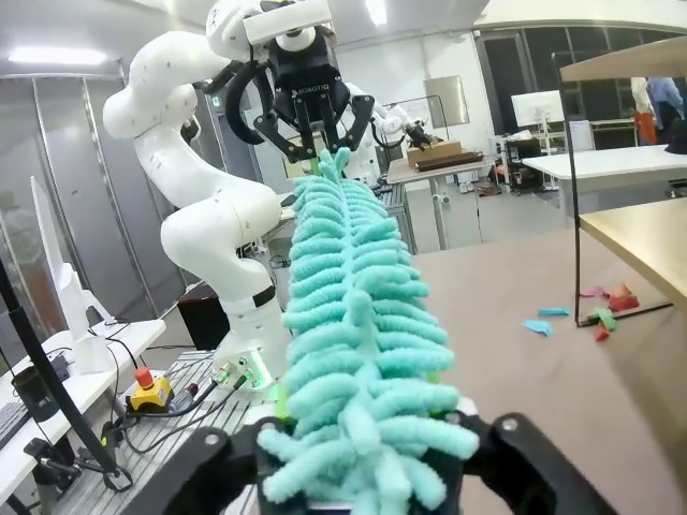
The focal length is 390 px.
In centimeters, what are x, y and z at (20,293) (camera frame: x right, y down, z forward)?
(-252.3, 21.4, 225.3)

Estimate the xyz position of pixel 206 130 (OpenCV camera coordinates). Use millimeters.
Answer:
(-1938, -1915, 5000)

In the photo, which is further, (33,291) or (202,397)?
(33,291)

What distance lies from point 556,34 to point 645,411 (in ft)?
24.382

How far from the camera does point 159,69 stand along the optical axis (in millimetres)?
571

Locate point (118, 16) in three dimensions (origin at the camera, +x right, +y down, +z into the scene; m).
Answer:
(-1.794, -1.986, 2.231)

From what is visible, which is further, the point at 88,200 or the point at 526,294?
the point at 88,200

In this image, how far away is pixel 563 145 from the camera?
15.840 ft

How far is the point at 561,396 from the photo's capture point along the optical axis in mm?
366

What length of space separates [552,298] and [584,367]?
7.19 inches

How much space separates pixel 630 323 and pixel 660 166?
130.6 cm

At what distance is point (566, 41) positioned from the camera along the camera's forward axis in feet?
17.329

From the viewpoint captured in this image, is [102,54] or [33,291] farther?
[102,54]

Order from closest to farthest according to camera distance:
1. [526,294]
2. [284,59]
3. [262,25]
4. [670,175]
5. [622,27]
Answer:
[262,25]
[284,59]
[526,294]
[670,175]
[622,27]

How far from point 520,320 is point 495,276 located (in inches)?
6.65

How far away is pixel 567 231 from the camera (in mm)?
790

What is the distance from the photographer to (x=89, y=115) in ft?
9.889

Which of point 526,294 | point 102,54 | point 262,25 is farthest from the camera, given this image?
point 102,54

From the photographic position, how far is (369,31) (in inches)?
191.09

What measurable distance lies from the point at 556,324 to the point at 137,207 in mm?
4143

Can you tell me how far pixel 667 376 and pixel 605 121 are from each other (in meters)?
7.316

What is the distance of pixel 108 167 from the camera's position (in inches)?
129.76

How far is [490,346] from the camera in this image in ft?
1.635
